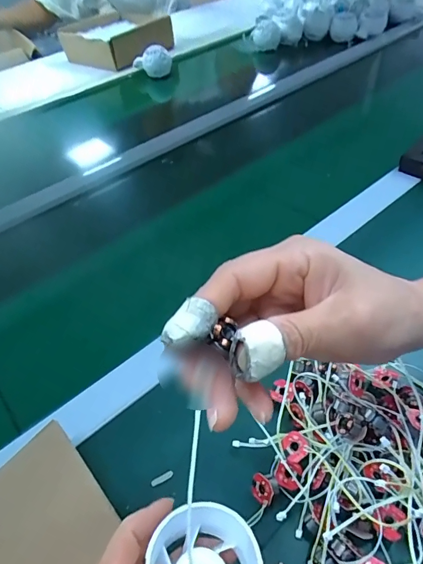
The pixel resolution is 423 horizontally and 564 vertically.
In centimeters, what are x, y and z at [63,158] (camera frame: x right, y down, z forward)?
(-45.5, -38.2, 123.0)

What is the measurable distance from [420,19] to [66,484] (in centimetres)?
127.3

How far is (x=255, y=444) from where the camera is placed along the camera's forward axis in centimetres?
30.9

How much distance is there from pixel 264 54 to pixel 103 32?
0.43m

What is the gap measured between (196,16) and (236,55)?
27.2cm

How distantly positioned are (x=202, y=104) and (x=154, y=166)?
3.685 ft

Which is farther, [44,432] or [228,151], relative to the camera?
[228,151]

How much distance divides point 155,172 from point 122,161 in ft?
0.36

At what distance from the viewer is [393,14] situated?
1.02 m

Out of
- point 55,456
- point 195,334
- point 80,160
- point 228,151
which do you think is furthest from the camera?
point 80,160

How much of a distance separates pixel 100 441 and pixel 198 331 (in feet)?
0.73

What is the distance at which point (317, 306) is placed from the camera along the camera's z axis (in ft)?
0.56

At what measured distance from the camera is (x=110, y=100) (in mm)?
1029

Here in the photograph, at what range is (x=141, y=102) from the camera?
1000mm

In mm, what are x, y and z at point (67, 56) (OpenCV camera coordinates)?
(-373, -585, 1034)

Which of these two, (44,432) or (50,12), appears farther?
(50,12)

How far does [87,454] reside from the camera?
1.041 feet

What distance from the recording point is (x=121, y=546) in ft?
0.55

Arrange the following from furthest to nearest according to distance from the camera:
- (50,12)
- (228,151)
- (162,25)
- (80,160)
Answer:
(50,12)
(80,160)
(162,25)
(228,151)

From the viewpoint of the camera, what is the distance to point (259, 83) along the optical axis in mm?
1076

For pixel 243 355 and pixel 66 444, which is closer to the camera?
pixel 243 355

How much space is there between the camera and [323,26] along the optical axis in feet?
3.32

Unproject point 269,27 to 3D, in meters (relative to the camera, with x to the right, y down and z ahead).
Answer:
(0.147, -0.642, 1.006)
